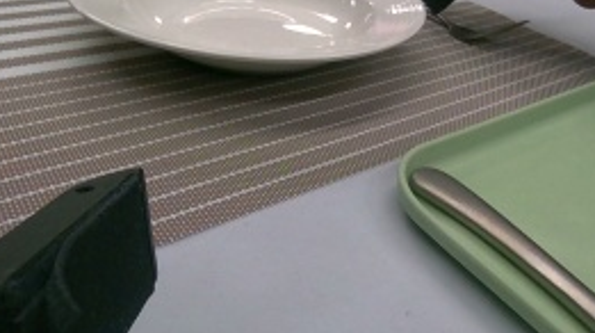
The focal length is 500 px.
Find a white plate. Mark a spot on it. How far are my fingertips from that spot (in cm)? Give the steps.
Where the fingertips would meet: pixel (386, 210), depth ≈ 11.4 cm
White plate: pixel (238, 1), depth ≈ 35.2 cm
Forward = object depth − fingertip depth = 35.2 − 11.4 = 23.8 cm
Right of the fingertips ≈ -8.5 cm
Down from the fingertips ≈ -13.4 cm
Total distance = √(forward² + right² + down²) = √(23.8² + (-8.5)² + (-13.4)²) = 28.6 cm
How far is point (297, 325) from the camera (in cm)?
15.9
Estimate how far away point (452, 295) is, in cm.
17.6
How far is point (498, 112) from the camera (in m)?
0.287
